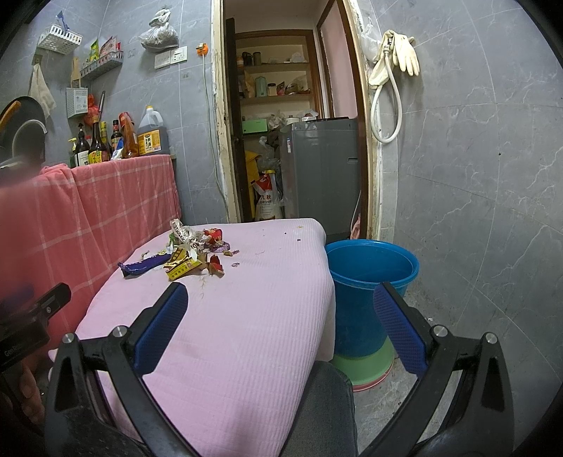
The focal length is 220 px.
The photo places the blue bucket at 355,281 at a depth of 408 millimeters.
Of the green basin at 362,366 and the spot at 428,311, the one with the larger depth is the spot at 428,311.
The segment joining the spot at 158,267 and the green basin at 362,366 has a length of 608 millimeters.
The camera's distance to the spot at 168,318 comes out to 82 millimeters.
Measured from the camera, the closer of the spot at 437,259 and the spot at 132,201 is the spot at 132,201.
